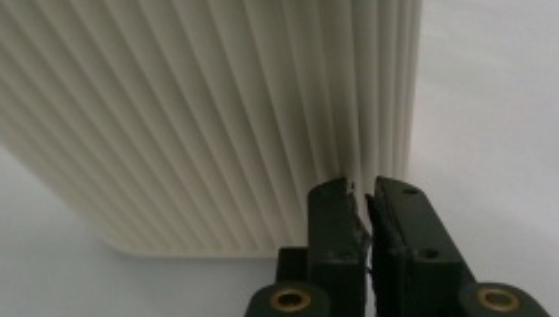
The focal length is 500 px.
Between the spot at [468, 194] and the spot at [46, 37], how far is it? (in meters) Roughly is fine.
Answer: Approx. 0.11 m.
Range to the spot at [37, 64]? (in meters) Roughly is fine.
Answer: Approx. 0.08 m.
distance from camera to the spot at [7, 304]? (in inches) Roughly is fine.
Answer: Approx. 6 in.
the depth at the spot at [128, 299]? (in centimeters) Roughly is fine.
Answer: Approx. 14 cm.
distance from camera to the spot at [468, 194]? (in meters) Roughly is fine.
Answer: Approx. 0.14 m.
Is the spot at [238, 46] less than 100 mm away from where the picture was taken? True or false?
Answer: True.
